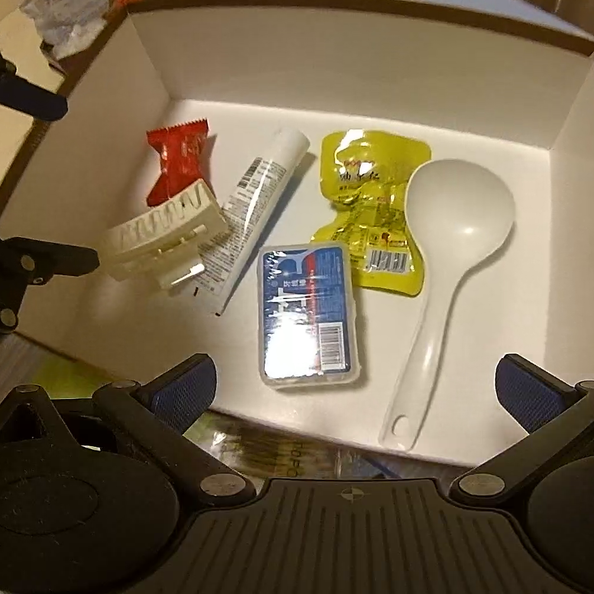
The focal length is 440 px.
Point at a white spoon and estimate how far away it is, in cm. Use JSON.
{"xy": [459, 209], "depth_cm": 28.6}
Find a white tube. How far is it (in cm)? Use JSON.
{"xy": [249, 207], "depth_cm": 29.6}
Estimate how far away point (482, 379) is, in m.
0.260
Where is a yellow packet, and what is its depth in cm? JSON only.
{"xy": [367, 169], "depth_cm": 29.2}
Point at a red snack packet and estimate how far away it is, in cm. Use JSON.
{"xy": [180, 142], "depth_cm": 31.4}
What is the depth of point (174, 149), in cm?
31.1
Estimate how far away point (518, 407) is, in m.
0.114
